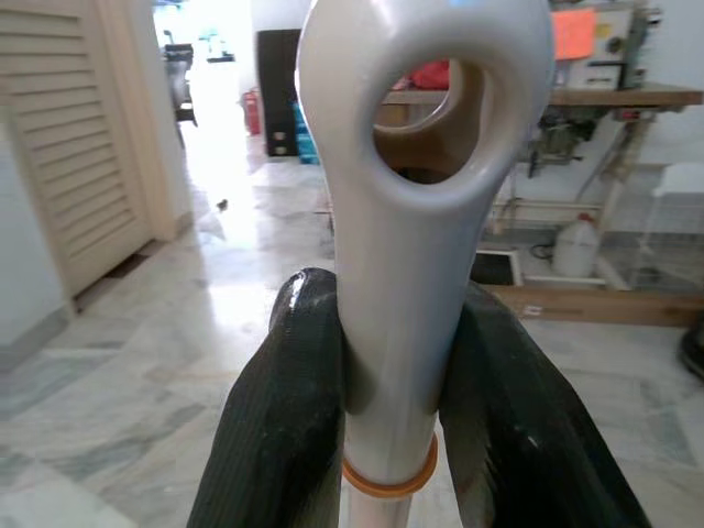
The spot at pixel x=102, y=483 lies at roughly 37.2 in from the camera.
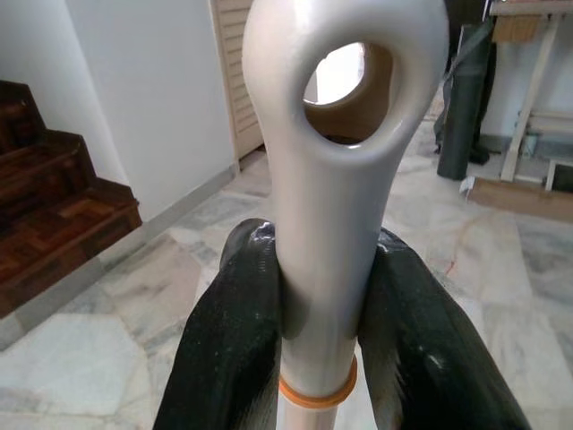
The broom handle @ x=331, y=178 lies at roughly 2.3 in from the camera.
